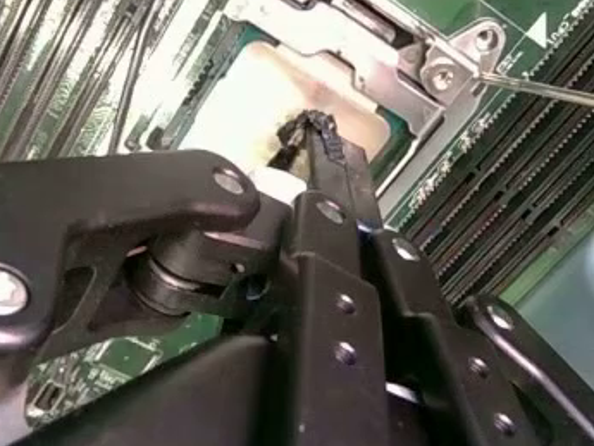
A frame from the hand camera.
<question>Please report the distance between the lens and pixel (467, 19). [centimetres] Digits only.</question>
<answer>16.5</answer>
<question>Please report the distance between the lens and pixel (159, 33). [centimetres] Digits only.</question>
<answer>16.2</answer>
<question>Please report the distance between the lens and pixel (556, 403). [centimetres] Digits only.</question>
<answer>11.1</answer>
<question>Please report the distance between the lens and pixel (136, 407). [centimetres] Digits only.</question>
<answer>7.2</answer>
